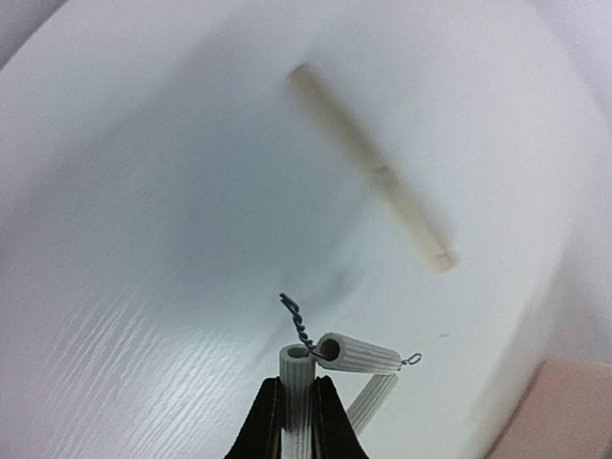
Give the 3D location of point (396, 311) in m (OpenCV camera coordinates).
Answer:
(0.064, 0.056, 0.197)

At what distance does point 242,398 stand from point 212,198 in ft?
0.380

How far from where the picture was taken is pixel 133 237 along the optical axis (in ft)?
0.519

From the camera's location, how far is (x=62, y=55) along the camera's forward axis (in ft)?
0.481

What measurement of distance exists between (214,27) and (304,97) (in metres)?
0.073

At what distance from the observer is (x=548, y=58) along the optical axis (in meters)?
0.268

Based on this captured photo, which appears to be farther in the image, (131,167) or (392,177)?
(392,177)

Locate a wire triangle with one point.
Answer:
(357, 356)

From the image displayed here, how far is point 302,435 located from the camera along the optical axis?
8.9cm

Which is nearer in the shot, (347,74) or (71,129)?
(71,129)

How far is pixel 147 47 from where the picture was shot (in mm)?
161

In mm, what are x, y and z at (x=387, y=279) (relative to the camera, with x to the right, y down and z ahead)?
(57, 35, 196)

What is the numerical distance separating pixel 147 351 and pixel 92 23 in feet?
0.667

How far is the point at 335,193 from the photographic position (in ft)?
0.618

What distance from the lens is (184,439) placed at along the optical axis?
6.24 inches

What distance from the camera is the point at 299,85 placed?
0.606 ft

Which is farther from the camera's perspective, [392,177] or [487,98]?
[487,98]

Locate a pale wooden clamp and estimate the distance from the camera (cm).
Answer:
[372, 167], 19.5 cm

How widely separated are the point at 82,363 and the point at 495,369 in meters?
0.305
